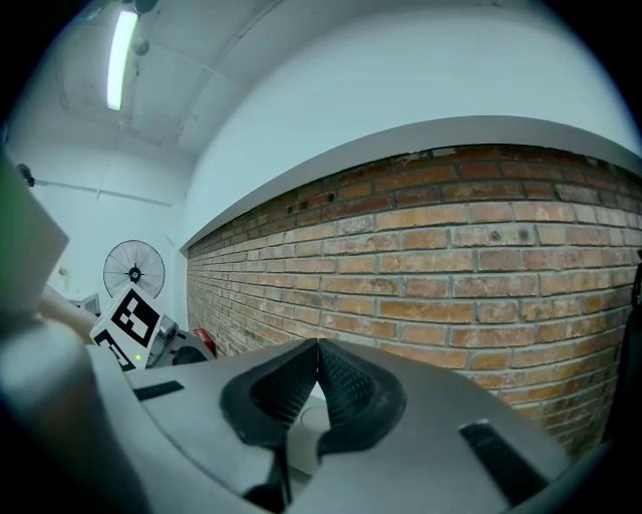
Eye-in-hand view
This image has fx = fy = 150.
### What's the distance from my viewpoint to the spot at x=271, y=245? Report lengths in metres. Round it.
0.64 metres.

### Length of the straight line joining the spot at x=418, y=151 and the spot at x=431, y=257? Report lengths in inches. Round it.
11 inches.

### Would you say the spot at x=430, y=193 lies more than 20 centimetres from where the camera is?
Yes.

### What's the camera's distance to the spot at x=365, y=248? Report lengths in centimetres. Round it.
41 centimetres.

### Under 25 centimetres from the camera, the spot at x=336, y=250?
No.

